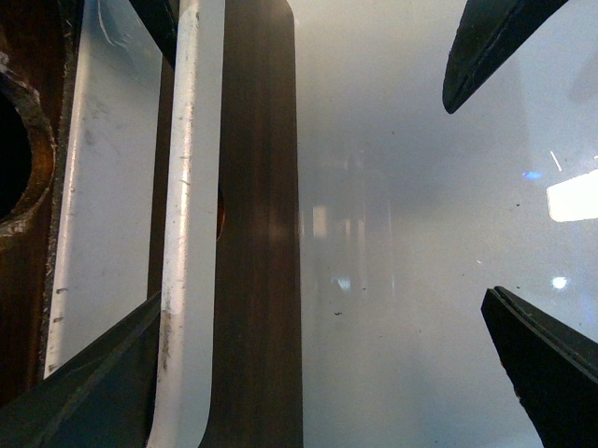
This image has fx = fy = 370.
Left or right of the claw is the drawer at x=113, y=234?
Left, no doubt.
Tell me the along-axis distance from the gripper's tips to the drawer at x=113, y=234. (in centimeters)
0.8 centimeters ahead.
